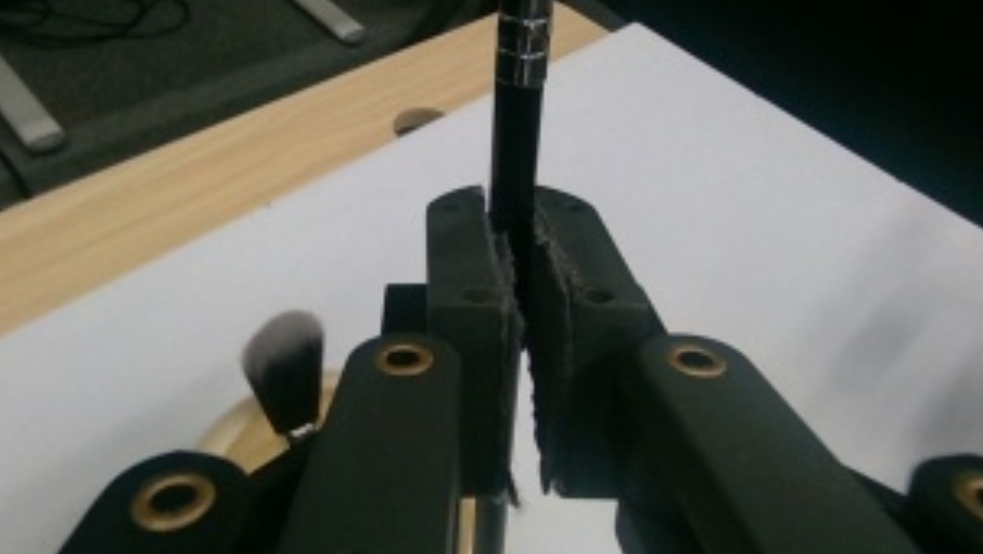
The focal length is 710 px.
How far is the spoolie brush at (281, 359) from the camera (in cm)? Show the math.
Real size ≈ 3.6 cm
Edge pixels: (278, 431), (284, 313)
Apparent size = √((284 − 278)² + (431 − 313)²) = 118 px
Distance = focal length × real size ÷ apparent size = 710 × 3.6 ÷ 118 = 21.7 cm
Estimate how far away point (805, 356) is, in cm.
40.7
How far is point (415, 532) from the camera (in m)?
0.051
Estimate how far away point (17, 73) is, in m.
1.501
